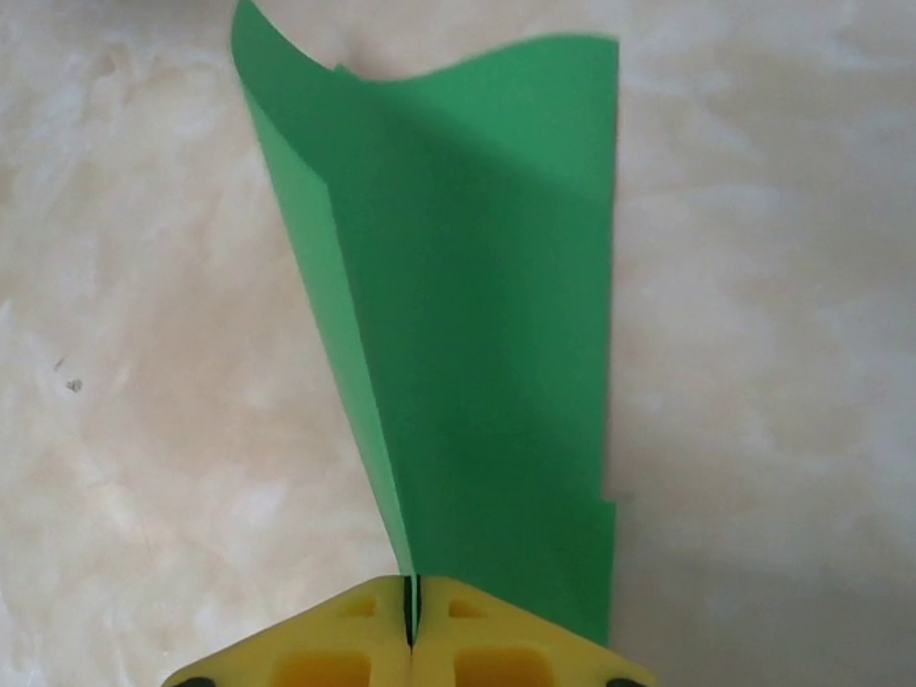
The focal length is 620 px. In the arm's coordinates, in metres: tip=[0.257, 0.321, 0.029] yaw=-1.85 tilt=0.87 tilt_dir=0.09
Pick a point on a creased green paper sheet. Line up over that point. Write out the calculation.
Creased green paper sheet: pixel (444, 196)
Where the gripper would land: (457, 608)
Offset right in the image ≈ 0.001 m
Offset up in the image ≈ 0.083 m
Image right, in the arm's axes = (cos(yaw), sin(yaw)) = (cos(-1.85), sin(-1.85)) = (-0.276, -0.961)
Image up, in the arm's axes = (-sin(yaw), cos(yaw)) = (0.961, -0.276)
Move = offset right × image right + offset up × image up = 0.001 × (-0.276, -0.961) + 0.083 × (0.961, -0.276) = (0.079, -0.024) m
New position = tip + move = (0.257, 0.321) + (0.079, -0.024) = (0.336, 0.297) m
Length of the move = √(0.079² + (-0.024)²) = 0.083 m
Lined up to begin with (within 0.02 m)? 0.083 ≥ 0.02, so no
